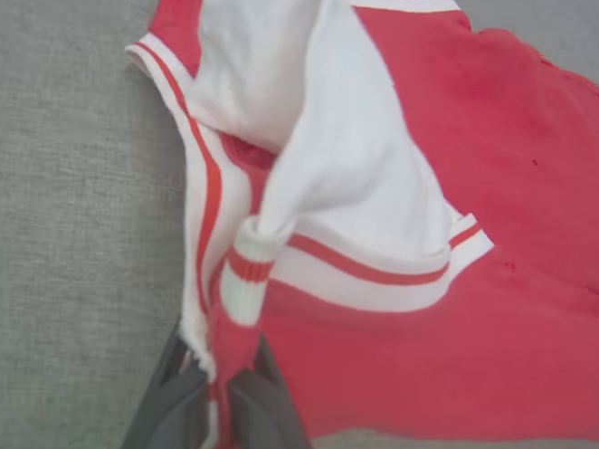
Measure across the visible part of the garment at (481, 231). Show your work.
Physical size ~ 24.5 cm
Opposite edges: (454, 3), (506, 439)
Size in the image = sqrt((506 - 454)**2 + (439 - 3)**2) = 439 px
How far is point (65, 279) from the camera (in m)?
0.160
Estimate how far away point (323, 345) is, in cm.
17.1
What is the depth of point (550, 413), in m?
0.219
